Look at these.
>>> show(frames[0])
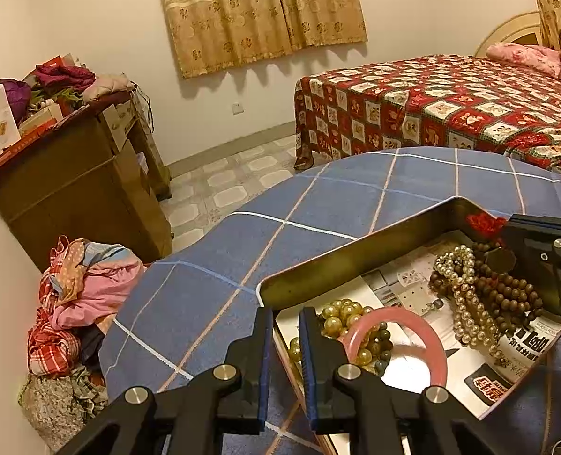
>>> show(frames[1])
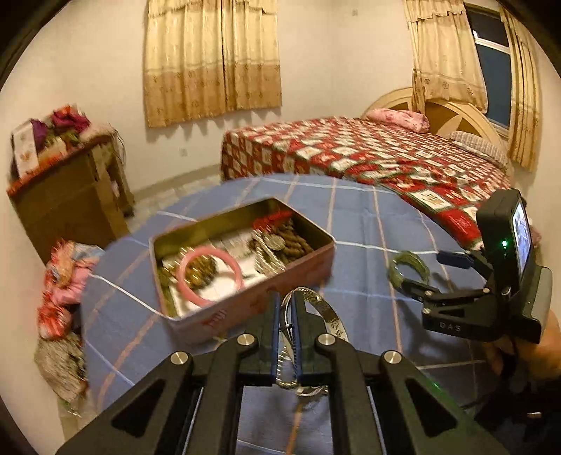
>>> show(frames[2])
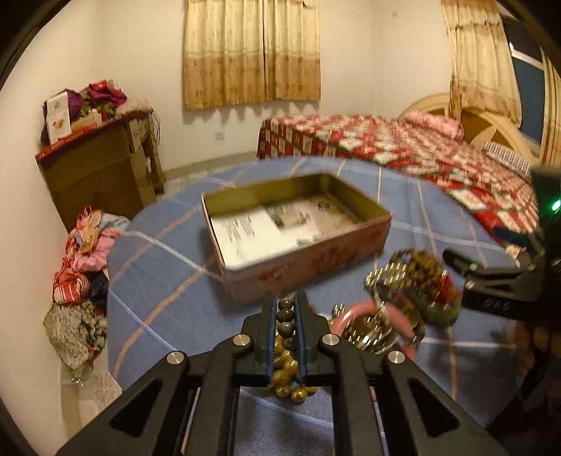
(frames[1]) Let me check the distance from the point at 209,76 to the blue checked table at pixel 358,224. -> about 2209 mm
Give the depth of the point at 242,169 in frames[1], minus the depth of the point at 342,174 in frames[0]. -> 929 mm
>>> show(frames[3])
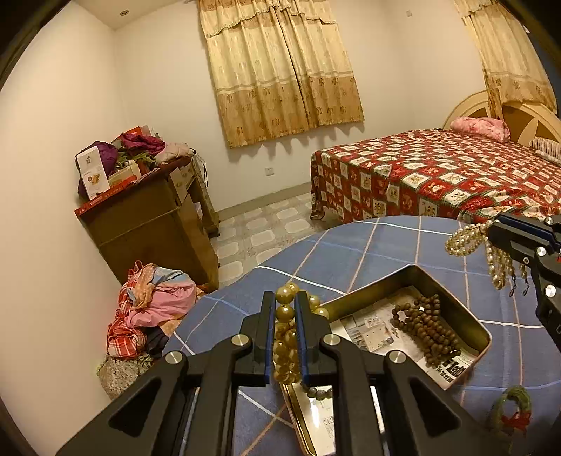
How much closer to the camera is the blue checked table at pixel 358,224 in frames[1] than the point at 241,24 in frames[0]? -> 1315 mm
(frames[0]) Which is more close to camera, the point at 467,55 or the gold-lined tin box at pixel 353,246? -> the gold-lined tin box at pixel 353,246
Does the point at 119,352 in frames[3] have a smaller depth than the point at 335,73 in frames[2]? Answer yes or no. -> yes
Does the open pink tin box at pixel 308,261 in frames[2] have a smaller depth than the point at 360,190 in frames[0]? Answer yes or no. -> yes
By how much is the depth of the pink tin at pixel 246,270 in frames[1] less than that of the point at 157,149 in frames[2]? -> 1481 mm
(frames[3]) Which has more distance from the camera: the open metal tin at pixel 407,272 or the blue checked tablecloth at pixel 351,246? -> the blue checked tablecloth
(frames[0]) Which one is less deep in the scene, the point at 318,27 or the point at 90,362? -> the point at 90,362
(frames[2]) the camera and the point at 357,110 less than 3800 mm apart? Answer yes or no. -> yes
